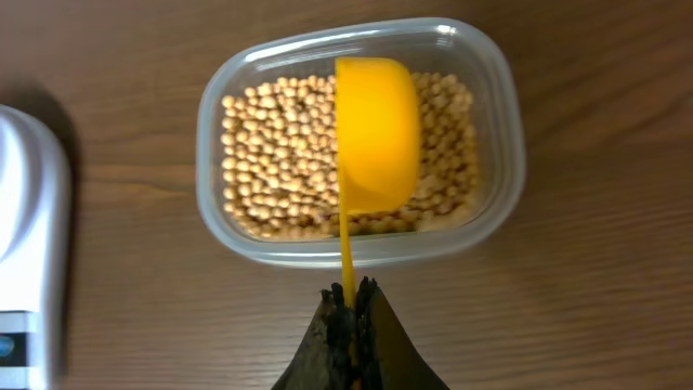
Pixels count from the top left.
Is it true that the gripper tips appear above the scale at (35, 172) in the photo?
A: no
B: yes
A

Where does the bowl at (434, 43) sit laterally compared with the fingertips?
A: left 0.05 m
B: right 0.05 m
B

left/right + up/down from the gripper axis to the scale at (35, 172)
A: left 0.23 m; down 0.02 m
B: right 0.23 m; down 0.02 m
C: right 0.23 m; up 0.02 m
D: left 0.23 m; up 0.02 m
A

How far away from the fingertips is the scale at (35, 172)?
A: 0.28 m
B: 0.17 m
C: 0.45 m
A

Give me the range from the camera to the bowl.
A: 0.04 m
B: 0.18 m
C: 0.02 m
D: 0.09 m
B

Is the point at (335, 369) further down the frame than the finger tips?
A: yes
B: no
A

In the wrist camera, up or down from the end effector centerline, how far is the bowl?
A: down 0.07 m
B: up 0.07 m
B

